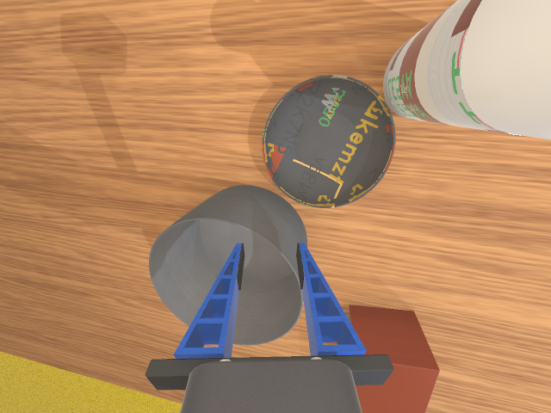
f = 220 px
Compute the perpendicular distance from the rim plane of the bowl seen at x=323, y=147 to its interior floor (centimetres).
2.6
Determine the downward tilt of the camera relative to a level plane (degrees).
63
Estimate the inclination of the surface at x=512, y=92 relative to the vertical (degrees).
25
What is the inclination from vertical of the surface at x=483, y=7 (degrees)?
0
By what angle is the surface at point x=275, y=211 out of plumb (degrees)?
2
